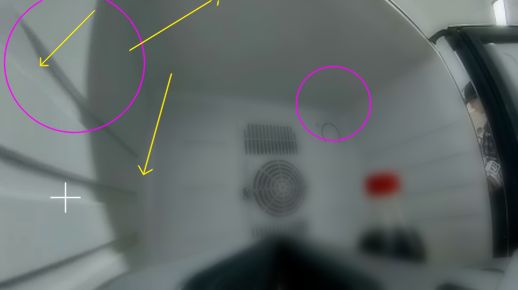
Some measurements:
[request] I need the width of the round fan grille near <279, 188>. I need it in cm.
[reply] About 8.3 centimeters, judging by the image.
